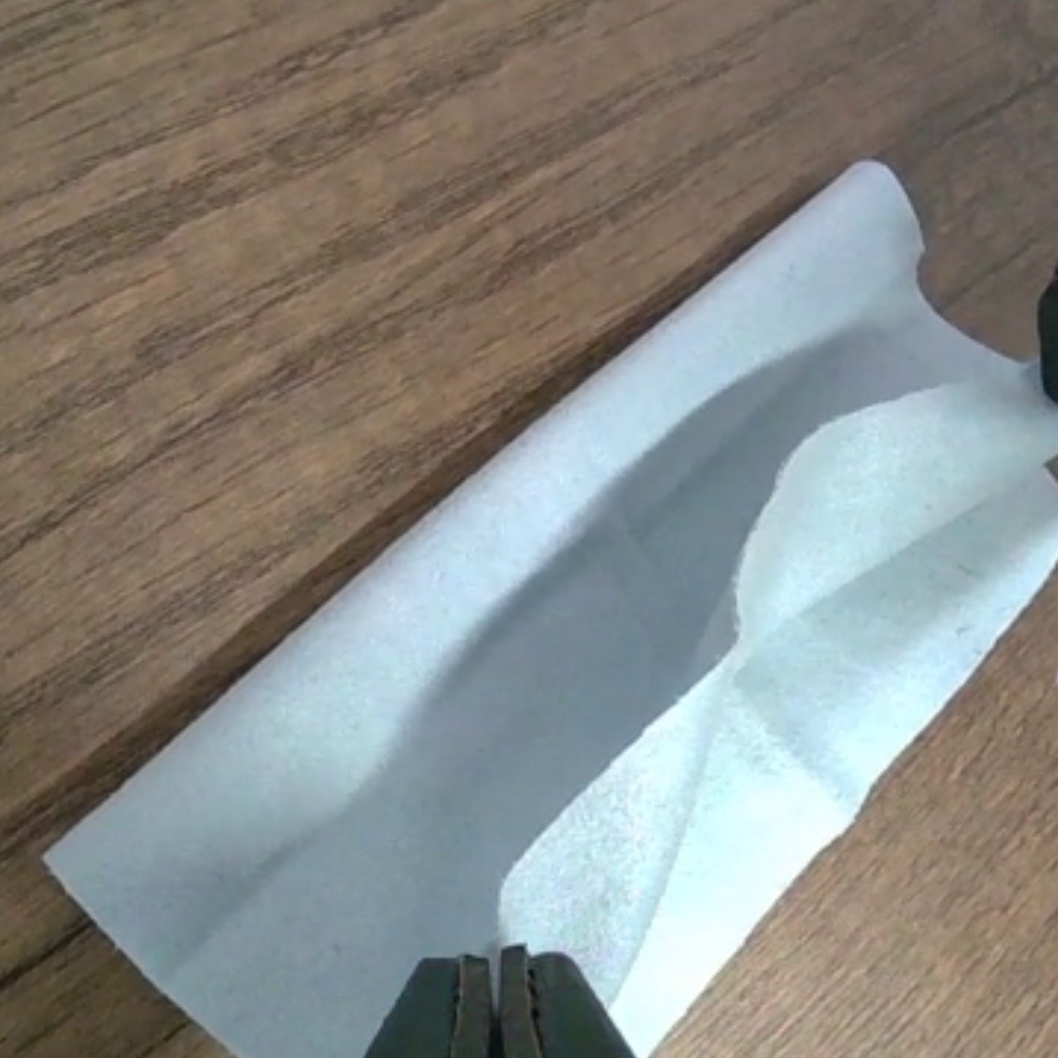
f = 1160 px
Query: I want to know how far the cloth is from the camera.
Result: 136mm
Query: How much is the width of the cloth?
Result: 66mm
